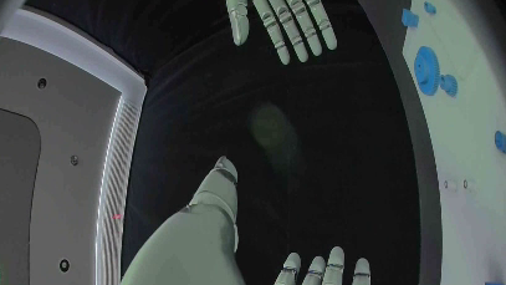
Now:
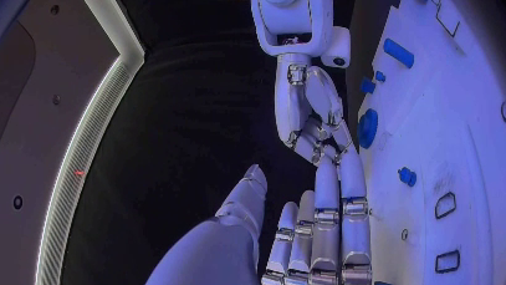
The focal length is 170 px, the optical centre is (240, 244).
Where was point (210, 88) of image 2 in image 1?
[222, 83]
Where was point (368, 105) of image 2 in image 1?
[419, 42]
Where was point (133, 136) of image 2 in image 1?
[159, 162]
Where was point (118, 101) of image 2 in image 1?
[134, 135]
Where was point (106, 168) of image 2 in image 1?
[141, 204]
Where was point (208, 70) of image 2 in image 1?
[213, 66]
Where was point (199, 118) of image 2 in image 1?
[221, 118]
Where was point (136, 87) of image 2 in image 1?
[147, 115]
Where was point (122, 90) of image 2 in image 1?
[134, 123]
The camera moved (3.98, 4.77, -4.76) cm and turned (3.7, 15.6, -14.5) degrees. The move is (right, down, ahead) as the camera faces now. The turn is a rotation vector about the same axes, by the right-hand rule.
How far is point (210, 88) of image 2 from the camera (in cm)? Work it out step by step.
Match in image 1: (222, 83)
Lens distortion: too large to triangulate
Depth by eye ≈ 76.3 cm
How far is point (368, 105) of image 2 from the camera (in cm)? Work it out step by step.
Match in image 1: (419, 42)
Lens distortion: too large to triangulate
Depth by eye ≈ 23.7 cm
